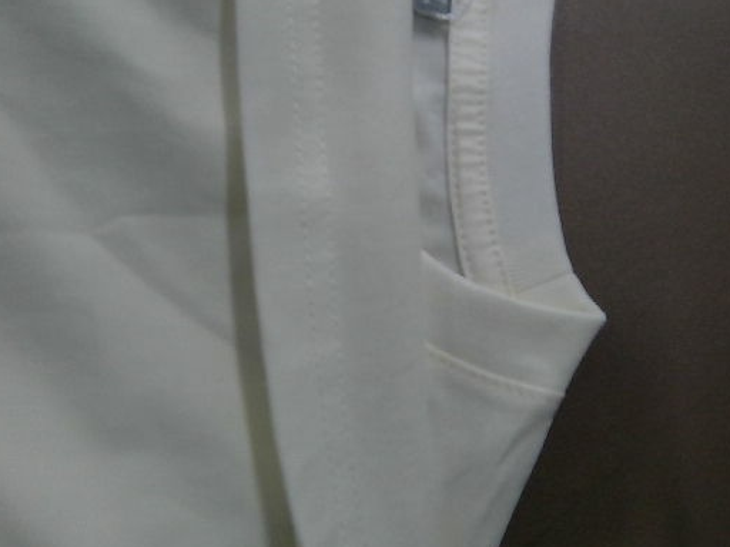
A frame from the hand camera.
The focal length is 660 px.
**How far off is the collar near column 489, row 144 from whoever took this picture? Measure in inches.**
about 6.6 inches

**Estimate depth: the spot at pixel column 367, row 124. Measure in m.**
about 0.168 metres

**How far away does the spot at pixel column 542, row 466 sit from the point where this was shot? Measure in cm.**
about 16.7 centimetres

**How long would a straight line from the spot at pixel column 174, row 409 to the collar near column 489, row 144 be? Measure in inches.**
about 4.1 inches

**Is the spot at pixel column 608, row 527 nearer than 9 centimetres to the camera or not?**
nope

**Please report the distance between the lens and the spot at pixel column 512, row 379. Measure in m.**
about 0.165 metres

